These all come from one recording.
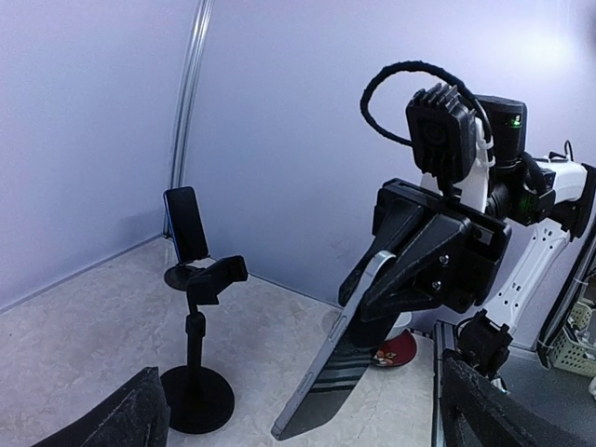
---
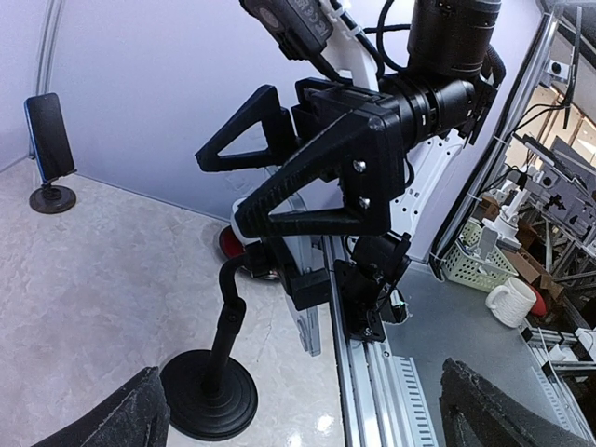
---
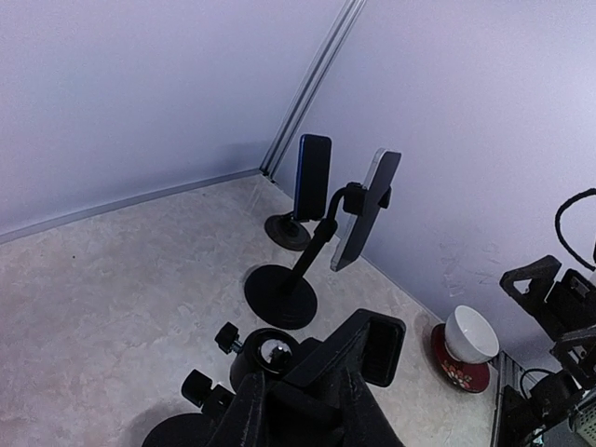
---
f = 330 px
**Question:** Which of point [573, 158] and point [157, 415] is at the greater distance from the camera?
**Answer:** Point [573, 158] is more distant.

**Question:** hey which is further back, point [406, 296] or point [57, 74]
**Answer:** Point [406, 296] is more distant.

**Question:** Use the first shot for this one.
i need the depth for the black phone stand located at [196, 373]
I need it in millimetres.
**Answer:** Approximately 364 mm.

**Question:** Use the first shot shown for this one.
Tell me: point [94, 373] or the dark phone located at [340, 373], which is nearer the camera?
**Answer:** Going with the dark phone located at [340, 373].

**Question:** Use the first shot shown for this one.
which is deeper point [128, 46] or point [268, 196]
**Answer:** I'd go with point [268, 196].

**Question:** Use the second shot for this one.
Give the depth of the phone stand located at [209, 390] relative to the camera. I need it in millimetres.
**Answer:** Estimated at 307 mm.

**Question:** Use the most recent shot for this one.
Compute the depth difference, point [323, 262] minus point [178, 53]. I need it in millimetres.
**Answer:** Point [323, 262] is 200 mm farther back.

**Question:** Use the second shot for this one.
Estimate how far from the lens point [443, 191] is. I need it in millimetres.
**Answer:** I'd estimate 704 mm.

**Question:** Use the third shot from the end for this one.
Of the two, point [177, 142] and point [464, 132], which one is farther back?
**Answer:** That's point [177, 142].

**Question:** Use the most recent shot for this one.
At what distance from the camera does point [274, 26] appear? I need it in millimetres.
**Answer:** 505 mm.

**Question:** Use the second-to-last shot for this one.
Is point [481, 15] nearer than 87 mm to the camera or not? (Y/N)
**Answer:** N

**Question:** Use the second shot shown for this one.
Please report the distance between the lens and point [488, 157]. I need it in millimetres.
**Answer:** I'd say 643 mm.

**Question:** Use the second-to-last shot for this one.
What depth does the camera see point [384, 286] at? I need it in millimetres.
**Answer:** Depth: 519 mm.

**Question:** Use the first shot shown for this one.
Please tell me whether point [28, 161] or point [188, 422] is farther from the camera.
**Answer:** The farther one is point [28, 161].

